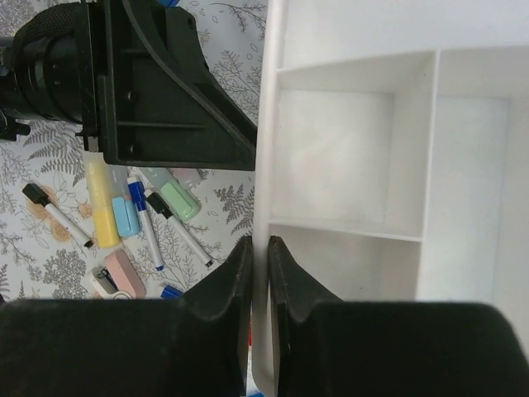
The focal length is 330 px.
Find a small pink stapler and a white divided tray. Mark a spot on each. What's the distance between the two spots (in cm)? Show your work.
Small pink stapler: pixel (118, 265), depth ≈ 35.9 cm
White divided tray: pixel (392, 181), depth ≈ 14.8 cm
Offset in the image plane ≈ 23.4 cm
Depth offset = 35.9 - 14.8 = 21.1 cm
Total distance = √(offset in the image plane² + depth offset²) = √(23.4² + 21.1²) = 31.5 cm
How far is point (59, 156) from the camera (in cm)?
38.7
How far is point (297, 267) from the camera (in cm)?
10.2
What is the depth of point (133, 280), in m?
0.364
